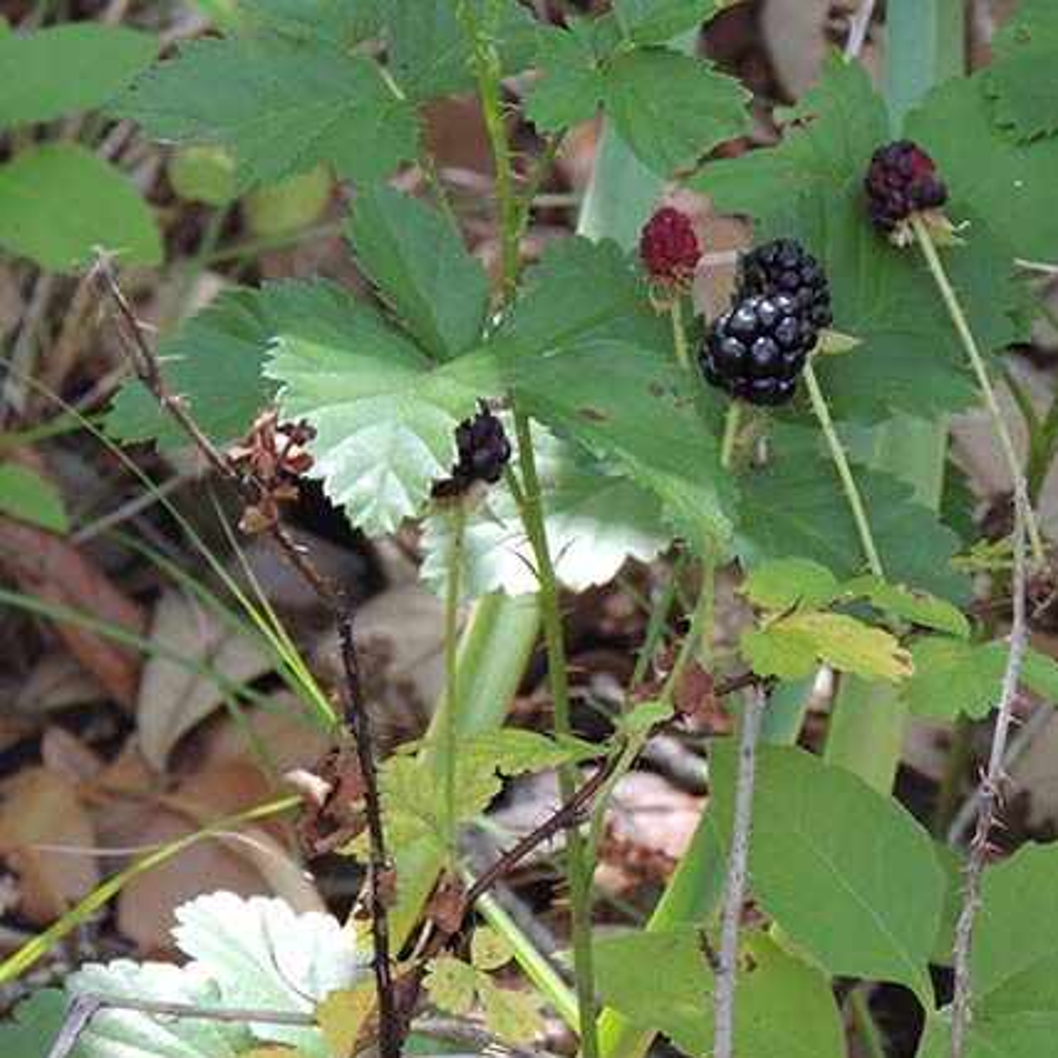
Q1. the ripe black blackberry @ (756, 350) broader than 3.3 cm
Write 1 for yes and 0 for no.
A1. 0

Q2. The green stem @ (977, 375) — depth (cm)? Just the number.
A2. 47.9

Q3. How long do you think the green leaf @ (278, 107) is (cm)? Just the number.
A3. 4.2

